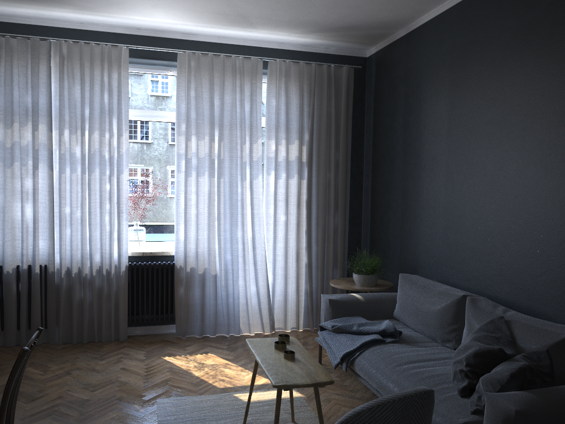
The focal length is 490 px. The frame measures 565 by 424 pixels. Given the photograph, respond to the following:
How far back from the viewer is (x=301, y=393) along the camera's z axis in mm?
3537

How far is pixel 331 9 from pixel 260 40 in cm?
109

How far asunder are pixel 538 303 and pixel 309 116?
9.51ft

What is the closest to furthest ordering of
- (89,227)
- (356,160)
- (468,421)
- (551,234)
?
(468,421) → (551,234) → (89,227) → (356,160)

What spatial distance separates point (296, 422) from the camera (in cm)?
310

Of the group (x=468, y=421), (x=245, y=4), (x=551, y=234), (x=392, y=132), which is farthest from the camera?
(x=392, y=132)

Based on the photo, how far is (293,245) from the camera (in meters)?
5.10

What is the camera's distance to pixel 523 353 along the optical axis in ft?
8.50

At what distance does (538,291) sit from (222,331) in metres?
3.00

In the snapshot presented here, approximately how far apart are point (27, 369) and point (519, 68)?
14.0ft

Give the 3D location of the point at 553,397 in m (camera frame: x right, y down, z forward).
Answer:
(1.17, 0.77, 2.12)

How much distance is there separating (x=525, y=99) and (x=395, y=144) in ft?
5.59

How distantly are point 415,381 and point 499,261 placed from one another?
44.1 inches

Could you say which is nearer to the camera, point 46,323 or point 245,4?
point 245,4

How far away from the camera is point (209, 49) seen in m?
4.93

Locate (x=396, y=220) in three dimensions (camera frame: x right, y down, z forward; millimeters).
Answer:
(1104, 2, 4740)

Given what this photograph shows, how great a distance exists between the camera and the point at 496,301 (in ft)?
11.1

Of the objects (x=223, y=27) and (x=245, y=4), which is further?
(x=223, y=27)

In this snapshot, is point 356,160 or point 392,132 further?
point 356,160

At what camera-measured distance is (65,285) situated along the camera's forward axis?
454 centimetres

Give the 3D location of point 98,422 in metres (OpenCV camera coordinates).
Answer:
(-1.15, 1.26, 3.06)

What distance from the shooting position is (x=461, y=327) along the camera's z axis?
10.8 feet

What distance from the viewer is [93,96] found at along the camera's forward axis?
4491 mm
